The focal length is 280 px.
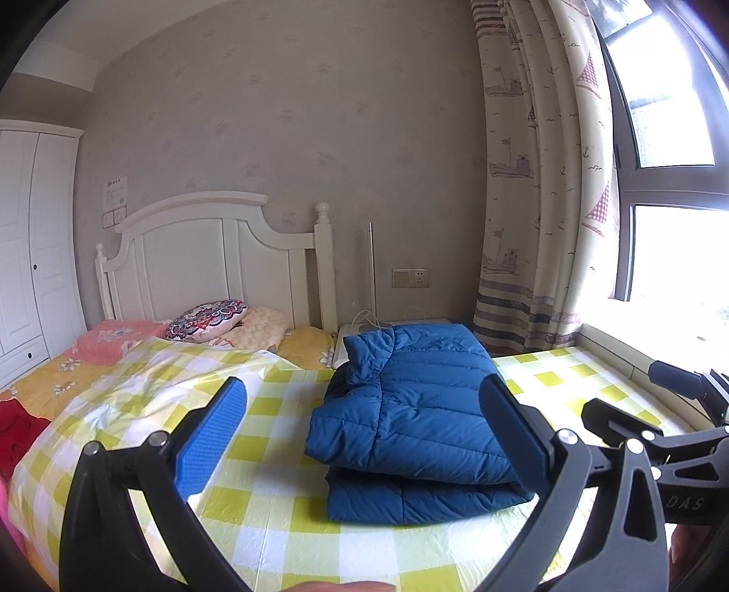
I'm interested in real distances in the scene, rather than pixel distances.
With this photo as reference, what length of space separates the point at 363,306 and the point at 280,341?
425mm

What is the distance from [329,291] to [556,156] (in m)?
1.06

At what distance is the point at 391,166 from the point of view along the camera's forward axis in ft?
3.91

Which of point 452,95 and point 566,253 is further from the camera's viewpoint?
point 452,95

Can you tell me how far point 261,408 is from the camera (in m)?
0.46

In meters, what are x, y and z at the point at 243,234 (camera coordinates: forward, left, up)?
(1.224, 0.566, 0.310)

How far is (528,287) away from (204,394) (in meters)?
1.02

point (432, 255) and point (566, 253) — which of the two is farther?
point (432, 255)

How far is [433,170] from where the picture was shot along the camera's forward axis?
1197mm

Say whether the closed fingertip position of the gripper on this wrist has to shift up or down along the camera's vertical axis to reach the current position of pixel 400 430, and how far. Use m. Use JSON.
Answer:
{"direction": "down", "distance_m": 0.095}

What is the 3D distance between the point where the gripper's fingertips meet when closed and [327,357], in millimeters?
928

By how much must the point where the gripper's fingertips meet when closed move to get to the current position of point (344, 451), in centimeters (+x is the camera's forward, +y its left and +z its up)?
(11.9, 1.8, -11.5)

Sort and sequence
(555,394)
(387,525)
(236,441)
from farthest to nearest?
(555,394)
(236,441)
(387,525)

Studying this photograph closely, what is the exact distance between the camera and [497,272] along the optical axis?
997 millimetres

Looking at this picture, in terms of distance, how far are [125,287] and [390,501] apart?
183.2cm

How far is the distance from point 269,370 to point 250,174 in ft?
3.39

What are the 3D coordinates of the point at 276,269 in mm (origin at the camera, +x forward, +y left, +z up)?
(1261, 403, 142)

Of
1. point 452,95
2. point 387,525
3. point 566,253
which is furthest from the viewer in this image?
point 452,95

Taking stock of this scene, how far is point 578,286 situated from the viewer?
56.1 cm

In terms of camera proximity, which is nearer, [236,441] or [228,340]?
[236,441]

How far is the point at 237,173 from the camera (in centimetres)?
118.3

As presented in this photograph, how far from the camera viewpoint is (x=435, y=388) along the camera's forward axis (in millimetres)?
317

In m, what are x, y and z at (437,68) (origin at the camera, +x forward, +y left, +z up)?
(1.053, -0.384, 1.192)

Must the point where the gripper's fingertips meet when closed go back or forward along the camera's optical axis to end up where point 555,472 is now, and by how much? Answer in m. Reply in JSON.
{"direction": "back", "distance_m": 0.074}

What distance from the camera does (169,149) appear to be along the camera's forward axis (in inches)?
44.19

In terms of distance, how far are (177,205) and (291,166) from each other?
0.64m

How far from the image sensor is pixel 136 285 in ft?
4.17
